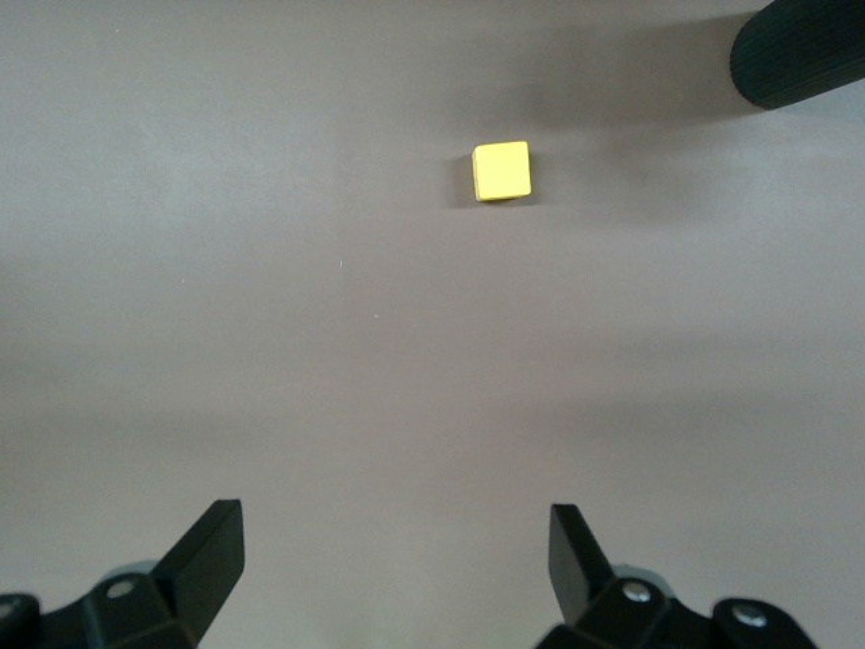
What does the yellow block measure across (cm)? Tell me briefly. Just about 5.2 cm.
Tell me the distance from the viewpoint to the yellow block. Use cm. Tell me briefly. Looks like 48.9 cm.
